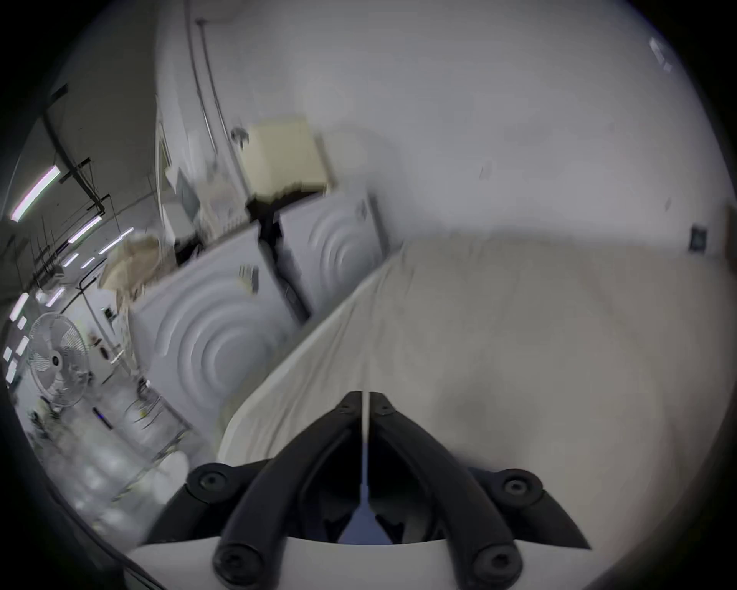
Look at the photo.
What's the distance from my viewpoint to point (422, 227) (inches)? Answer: Looks like 45.1in.
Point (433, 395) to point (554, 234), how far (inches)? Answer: Roughly 37.0in in a straight line.
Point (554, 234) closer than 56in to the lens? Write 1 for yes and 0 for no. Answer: 1
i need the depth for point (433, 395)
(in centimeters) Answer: I'd say 34.6cm.
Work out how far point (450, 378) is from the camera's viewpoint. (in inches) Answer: Its depth is about 14.2in.
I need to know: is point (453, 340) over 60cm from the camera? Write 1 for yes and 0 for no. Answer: 0
